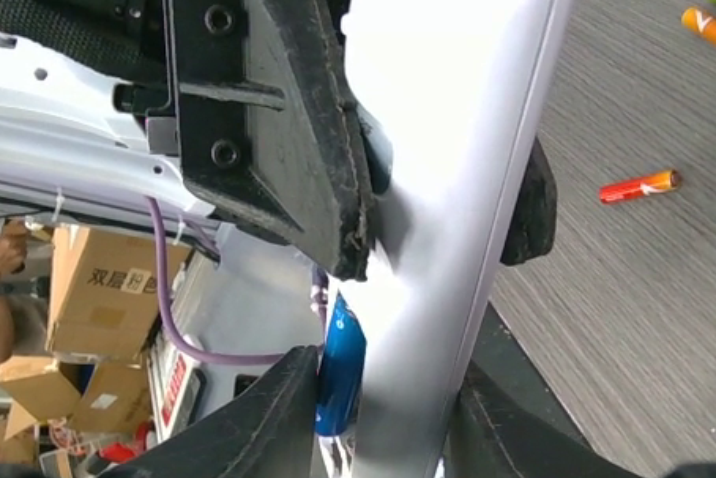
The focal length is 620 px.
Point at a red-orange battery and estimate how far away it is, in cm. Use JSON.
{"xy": [660, 183], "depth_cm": 31.5}
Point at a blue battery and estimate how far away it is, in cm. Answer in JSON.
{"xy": [339, 374], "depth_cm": 13.4}
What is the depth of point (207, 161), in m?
0.148
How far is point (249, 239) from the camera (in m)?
0.749
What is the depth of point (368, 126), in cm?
9.5
